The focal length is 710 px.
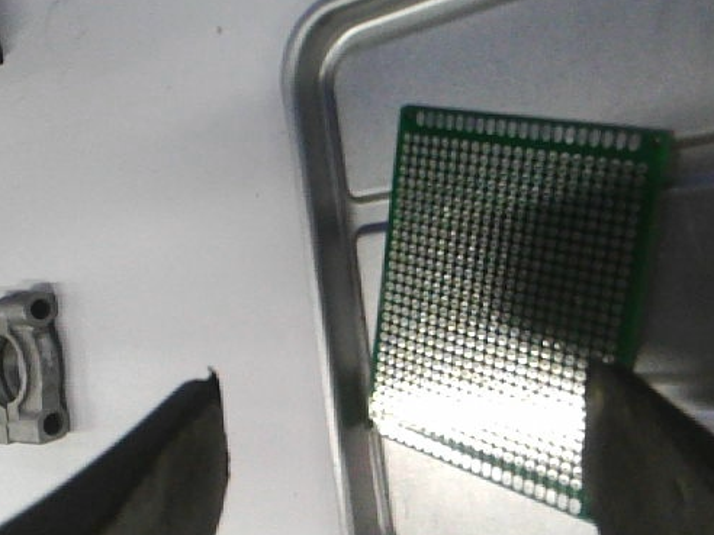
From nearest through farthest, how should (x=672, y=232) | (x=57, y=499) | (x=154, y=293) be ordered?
(x=57, y=499) < (x=672, y=232) < (x=154, y=293)

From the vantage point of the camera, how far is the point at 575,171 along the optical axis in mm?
141

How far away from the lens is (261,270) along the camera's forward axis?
202 millimetres

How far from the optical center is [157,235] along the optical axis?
0.23 m

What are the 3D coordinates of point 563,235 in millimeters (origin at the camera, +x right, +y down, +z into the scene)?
(42, -6, 144)

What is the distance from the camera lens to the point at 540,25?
14.3cm

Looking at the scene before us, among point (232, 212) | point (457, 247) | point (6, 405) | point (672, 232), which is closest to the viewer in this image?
point (672, 232)

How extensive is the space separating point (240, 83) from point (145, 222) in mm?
59

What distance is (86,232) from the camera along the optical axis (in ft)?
0.82

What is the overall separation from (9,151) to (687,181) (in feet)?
0.79

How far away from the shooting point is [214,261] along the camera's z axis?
0.21 m

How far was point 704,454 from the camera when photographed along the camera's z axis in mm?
84

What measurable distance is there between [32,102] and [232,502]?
157mm

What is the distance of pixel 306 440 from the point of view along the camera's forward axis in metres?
0.20

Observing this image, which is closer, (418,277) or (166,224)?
(418,277)

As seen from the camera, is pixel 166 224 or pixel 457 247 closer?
pixel 457 247

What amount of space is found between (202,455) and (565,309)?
78 millimetres

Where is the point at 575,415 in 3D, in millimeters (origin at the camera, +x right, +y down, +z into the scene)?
(45, 30, 147)

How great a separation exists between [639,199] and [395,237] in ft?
0.19

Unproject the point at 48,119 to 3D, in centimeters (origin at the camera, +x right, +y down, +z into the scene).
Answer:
(-10.8, -5.2, 25.6)

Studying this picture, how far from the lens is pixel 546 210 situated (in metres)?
0.14

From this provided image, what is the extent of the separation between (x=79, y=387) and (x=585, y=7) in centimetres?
21.1

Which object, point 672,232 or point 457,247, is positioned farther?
point 457,247
